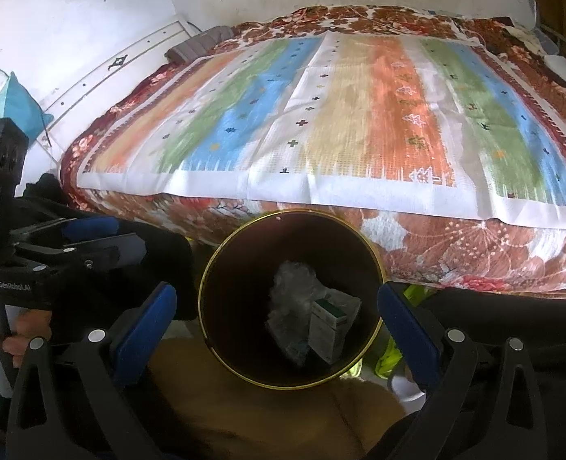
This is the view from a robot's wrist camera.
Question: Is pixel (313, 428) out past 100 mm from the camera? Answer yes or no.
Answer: Yes

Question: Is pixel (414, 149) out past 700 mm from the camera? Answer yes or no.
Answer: No

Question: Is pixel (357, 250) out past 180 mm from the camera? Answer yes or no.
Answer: Yes

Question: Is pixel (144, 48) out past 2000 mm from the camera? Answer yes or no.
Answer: No

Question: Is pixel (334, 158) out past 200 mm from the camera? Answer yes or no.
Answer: Yes

